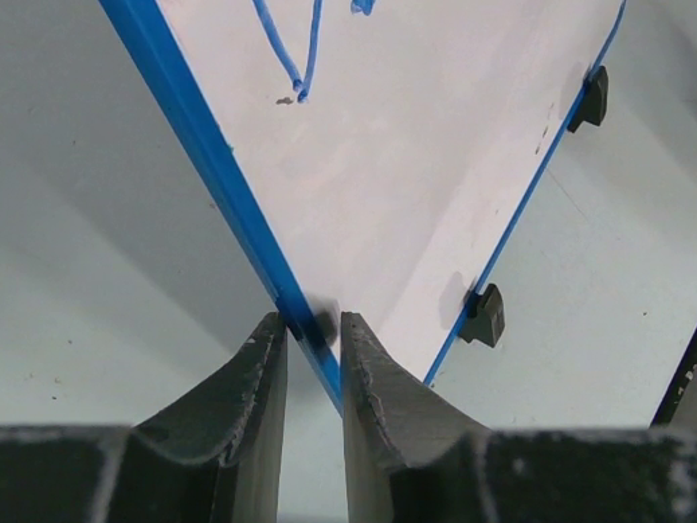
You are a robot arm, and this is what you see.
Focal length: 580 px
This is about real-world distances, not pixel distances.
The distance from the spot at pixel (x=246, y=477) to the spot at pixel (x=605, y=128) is 13.9 in.
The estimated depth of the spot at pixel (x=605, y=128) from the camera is 14.1 in.
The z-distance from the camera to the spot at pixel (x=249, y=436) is 2.9 in.
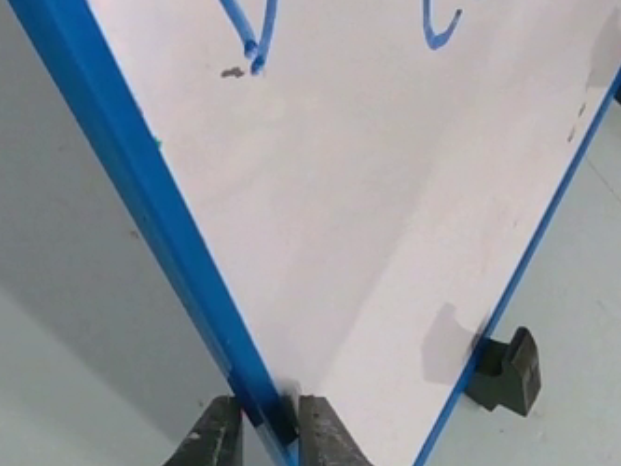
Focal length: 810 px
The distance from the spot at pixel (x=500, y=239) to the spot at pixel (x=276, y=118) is 5.3 in.
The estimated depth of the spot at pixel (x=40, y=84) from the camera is 9.4 in.
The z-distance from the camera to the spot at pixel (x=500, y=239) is 9.3 in.
